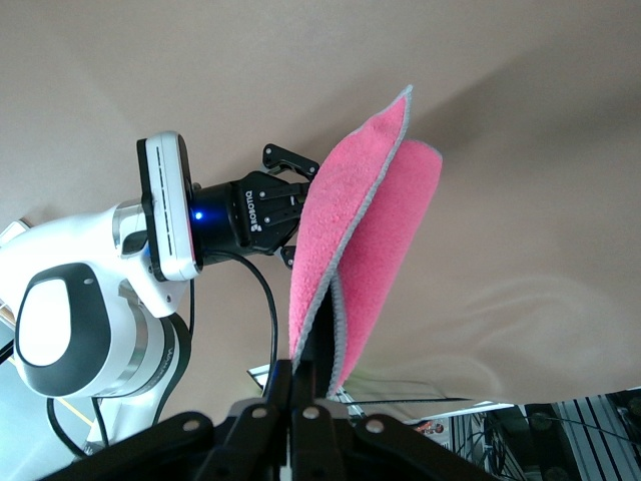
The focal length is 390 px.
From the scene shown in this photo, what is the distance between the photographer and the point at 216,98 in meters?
0.58

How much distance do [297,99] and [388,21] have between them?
155mm

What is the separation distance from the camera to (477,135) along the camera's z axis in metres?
0.52

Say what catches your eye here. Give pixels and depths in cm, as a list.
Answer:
- towel (361, 230): 18.6 cm

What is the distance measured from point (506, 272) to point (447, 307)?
0.12 metres

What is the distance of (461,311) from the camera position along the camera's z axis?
67.9 centimetres

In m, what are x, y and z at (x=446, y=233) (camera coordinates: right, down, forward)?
(0.193, -0.013, 0.607)

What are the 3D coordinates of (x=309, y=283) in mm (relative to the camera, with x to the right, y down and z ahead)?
(-5, 17, 161)

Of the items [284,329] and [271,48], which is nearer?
[271,48]

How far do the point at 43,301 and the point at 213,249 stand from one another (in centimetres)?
15.4

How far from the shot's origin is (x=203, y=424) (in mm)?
111

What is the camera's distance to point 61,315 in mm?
333

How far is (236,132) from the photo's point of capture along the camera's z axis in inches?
23.52

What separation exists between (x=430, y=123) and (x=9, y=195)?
0.84 metres

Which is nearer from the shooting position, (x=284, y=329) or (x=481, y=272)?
(x=481, y=272)

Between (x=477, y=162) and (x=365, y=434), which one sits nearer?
(x=365, y=434)

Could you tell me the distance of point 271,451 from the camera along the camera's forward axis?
0.11 meters

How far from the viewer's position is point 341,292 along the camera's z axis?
0.17 meters
